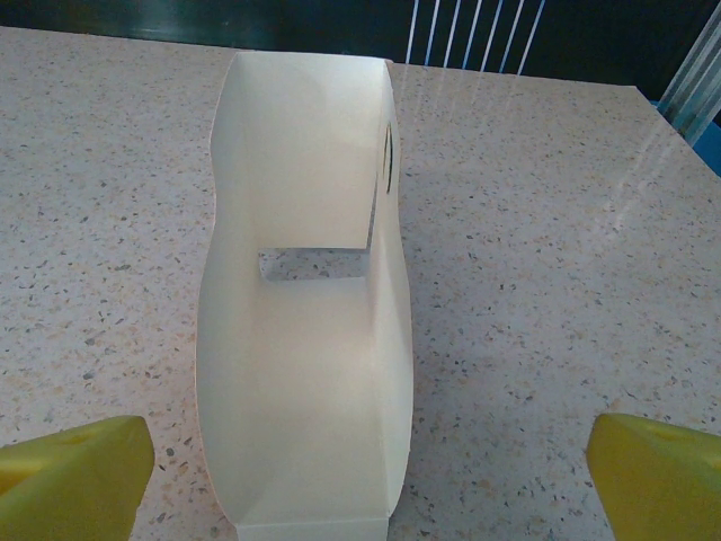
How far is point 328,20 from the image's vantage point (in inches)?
15.61

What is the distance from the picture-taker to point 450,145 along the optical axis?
0.327 meters

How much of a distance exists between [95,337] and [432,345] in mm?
151

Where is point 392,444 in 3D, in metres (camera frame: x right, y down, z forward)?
(0.011, 0.060, 0.156)

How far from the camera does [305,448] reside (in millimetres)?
169

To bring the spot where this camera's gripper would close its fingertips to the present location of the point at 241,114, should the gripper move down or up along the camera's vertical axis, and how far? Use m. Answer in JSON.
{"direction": "up", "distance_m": 0.089}

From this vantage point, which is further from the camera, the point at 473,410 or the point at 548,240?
the point at 548,240

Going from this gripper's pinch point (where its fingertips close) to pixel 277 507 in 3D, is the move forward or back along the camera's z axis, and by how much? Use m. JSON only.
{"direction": "forward", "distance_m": 0.060}

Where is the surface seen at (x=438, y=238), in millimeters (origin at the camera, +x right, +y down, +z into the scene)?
(45, -21, 257)

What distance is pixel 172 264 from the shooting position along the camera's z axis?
0.741 ft

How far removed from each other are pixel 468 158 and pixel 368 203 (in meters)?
0.154

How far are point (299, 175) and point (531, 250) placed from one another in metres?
0.150

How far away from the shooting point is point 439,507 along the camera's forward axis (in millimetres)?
159

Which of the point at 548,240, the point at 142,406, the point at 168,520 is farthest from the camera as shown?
the point at 548,240

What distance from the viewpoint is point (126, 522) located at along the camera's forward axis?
8.6 centimetres

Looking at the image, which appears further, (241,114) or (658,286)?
(658,286)

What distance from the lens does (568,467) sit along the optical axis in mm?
173

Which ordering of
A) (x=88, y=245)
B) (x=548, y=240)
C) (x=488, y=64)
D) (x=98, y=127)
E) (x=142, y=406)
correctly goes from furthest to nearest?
1. (x=488, y=64)
2. (x=98, y=127)
3. (x=548, y=240)
4. (x=88, y=245)
5. (x=142, y=406)

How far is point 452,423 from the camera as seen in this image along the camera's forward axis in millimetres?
181

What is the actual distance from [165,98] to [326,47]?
16.1 cm

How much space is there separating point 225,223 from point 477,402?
0.126m

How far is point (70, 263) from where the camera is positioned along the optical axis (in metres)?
0.220

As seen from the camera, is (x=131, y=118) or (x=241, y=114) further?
(x=131, y=118)

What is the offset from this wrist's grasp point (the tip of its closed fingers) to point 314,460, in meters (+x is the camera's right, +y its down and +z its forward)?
(-0.019, 0.035, 0.073)

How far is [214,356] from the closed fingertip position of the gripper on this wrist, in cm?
6.3

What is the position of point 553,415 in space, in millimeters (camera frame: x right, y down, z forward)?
(82, 60, 188)
